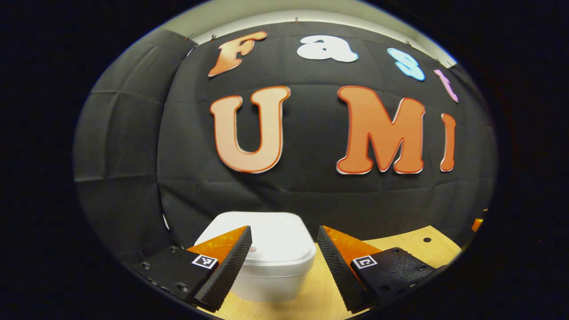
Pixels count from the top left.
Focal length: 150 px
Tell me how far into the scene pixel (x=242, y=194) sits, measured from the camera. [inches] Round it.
roughly 21 in

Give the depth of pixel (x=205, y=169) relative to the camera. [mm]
roughly 548 mm

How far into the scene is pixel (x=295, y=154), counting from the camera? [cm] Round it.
roughly 45 cm

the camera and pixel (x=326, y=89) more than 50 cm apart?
no

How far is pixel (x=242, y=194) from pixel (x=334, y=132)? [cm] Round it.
roughly 43 cm

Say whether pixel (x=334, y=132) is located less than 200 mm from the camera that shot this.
no

